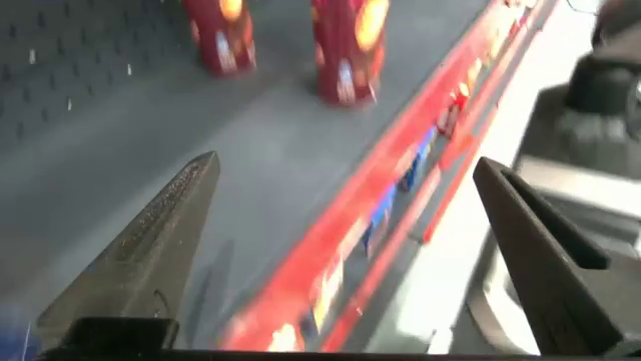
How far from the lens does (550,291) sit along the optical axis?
8.3cm

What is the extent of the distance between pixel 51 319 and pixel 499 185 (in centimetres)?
12.4

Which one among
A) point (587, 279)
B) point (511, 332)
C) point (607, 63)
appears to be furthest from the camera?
point (607, 63)

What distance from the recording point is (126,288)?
0.231ft

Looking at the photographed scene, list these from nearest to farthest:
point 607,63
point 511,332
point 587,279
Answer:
point 587,279, point 511,332, point 607,63

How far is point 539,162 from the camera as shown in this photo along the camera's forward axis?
1.476 feet

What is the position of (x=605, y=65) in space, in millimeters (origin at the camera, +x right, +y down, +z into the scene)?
(406, -170, 463)

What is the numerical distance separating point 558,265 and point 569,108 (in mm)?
573

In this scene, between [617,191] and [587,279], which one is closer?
[587,279]

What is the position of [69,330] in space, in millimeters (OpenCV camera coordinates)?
(-48, 28, 62)

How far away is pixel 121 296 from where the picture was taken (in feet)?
0.23

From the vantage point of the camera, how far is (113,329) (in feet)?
0.21

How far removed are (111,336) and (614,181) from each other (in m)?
0.57

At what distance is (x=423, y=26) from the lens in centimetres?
36.2

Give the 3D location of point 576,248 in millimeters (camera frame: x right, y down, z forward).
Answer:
(66, 16, 84)

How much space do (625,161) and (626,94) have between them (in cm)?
9.8

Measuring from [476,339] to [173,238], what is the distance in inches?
13.79

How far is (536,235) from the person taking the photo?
8.9cm

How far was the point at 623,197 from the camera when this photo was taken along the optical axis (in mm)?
417

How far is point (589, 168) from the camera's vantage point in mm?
443

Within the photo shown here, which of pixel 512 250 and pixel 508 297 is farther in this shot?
pixel 508 297
